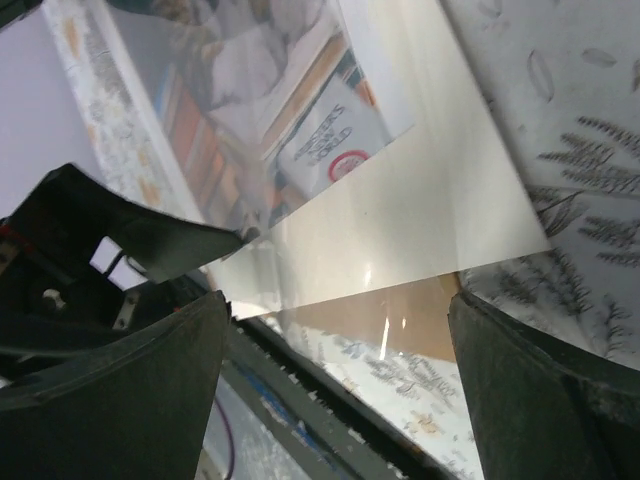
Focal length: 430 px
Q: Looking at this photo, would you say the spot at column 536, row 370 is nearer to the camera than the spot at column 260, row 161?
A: Yep
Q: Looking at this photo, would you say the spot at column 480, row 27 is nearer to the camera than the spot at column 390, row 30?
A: Yep
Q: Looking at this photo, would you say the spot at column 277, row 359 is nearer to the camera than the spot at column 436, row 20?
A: Nope
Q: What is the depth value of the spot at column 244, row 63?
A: ~8.5 in
